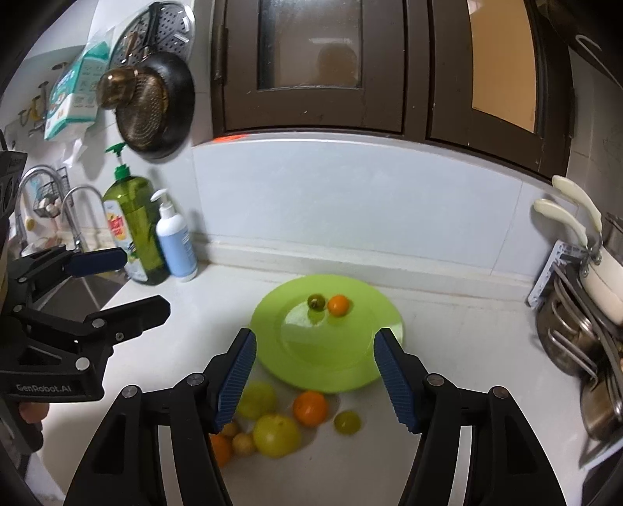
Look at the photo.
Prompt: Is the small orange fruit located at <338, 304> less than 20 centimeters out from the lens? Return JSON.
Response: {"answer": false}

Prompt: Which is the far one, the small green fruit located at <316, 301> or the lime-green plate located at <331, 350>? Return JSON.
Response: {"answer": "small green fruit"}

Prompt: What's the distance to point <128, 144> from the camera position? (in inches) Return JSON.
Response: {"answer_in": 13.1}

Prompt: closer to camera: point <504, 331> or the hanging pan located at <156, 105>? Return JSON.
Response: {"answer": "hanging pan located at <156, 105>"}

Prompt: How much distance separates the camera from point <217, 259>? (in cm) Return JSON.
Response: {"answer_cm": 48.6}

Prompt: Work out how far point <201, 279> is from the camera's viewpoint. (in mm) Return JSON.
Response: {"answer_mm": 452}

